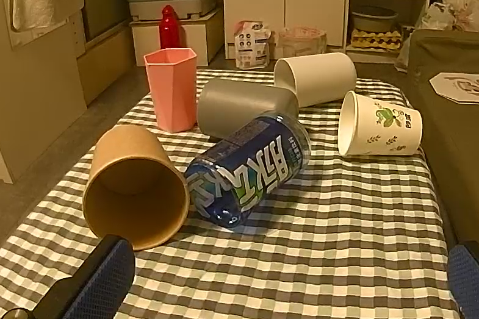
If the image's left-right axis were reversed, which side of the white cup at (318, 78) would the brown paper cup at (135, 188) be on: left or right? -> right
If this image were projected onto a thin screen and watched from behind the screen, would the brown paper cup at (135, 188) appear to the right or left of the grey cup at (241, 100)? -> right
Which edge should a side-to-side scan start from, left or right, if the pink cup at (171, 88) is meant to come after the leaf-printed paper cup at (380, 125)? -> right
Dragging a cursor across the photo from the right edge to the left edge, which would it pass first, the pink cup at (171, 88) or the white cup at (318, 78)? -> the white cup
